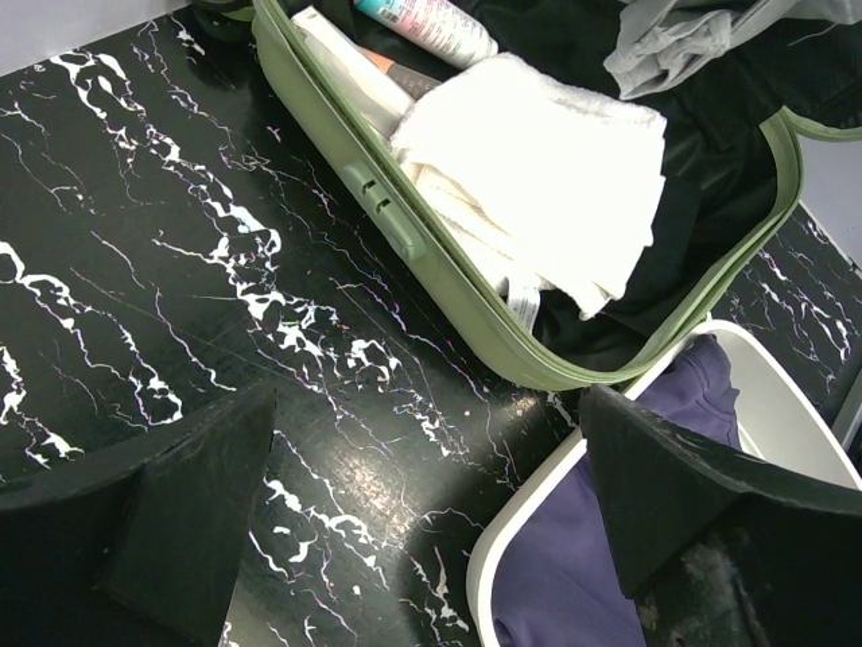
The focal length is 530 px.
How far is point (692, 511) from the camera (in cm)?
8.6
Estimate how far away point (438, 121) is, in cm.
40.4
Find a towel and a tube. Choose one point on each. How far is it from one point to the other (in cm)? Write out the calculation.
Towel: pixel (539, 162), depth ≈ 43.0 cm
Tube: pixel (431, 24), depth ≈ 46.3 cm
Difference in the image plane ≈ 16.0 cm
Depth difference = 46.3 - 43.0 = 3.3 cm
Total distance = sqrt(difference in the image plane^2 + depth difference^2) = sqrt(16.0^2 + 3.3^2) = 16.3 cm
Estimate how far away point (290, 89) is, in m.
0.369
